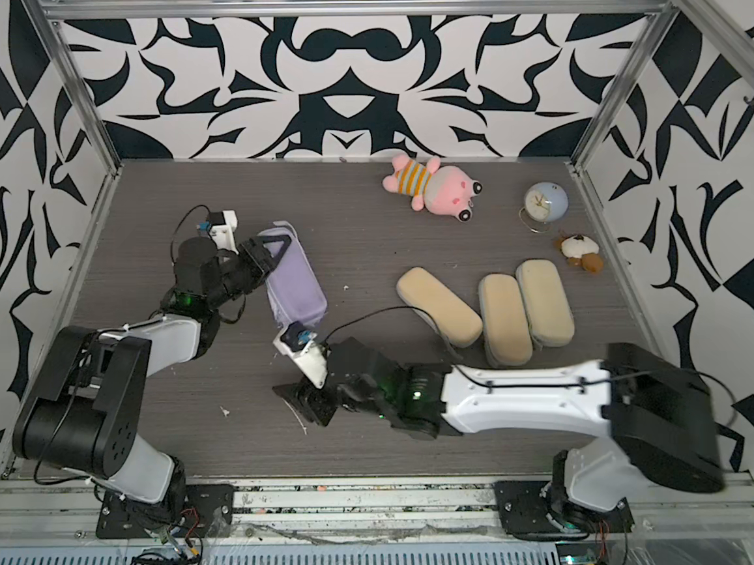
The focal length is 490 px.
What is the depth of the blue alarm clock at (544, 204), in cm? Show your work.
Opposite edges: (525, 223), (562, 186)
Actual span ≈ 10.8 cm
Apparent span = √((562 - 525)² + (223 - 186)²) = 52 px
Distance = focal length × actual span / apparent span = 490 × 10.8 / 52 = 101.8 cm
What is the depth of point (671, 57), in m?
1.005
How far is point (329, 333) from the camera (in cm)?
68.5
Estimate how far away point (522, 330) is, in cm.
91.1
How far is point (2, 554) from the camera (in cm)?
71.9
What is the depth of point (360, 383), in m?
0.591
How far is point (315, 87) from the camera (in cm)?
111.7
